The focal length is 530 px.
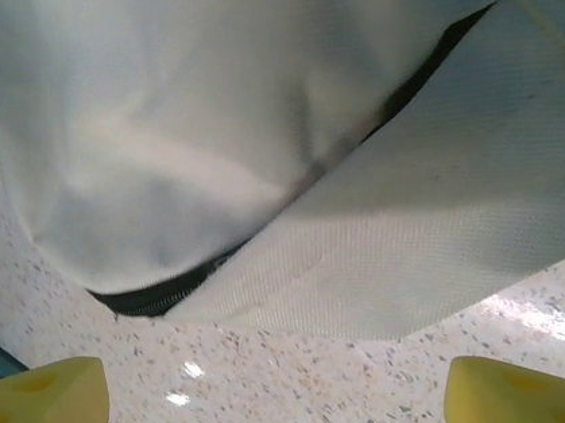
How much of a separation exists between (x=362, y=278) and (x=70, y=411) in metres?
0.072

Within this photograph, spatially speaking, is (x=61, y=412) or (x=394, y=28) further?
(x=394, y=28)

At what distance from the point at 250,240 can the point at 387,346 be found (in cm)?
8.6

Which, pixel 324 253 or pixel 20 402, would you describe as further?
pixel 324 253

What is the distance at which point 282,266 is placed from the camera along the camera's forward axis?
0.131m

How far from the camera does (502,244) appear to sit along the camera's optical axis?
0.115 m

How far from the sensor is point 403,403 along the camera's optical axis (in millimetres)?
198

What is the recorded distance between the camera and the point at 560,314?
0.157 meters

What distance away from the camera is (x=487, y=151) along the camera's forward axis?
0.334 ft

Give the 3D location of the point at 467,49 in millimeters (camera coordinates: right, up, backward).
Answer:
(33, 29, -94)

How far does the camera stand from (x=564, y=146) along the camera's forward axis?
97 millimetres

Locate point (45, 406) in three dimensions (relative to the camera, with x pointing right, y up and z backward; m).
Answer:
(-0.033, -0.027, -0.072)

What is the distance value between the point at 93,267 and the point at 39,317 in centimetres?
19.0

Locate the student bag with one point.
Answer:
(171,61)

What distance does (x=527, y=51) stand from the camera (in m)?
0.090

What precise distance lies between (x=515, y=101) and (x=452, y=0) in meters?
0.021

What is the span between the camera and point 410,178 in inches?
4.35

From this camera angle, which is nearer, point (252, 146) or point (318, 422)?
point (252, 146)
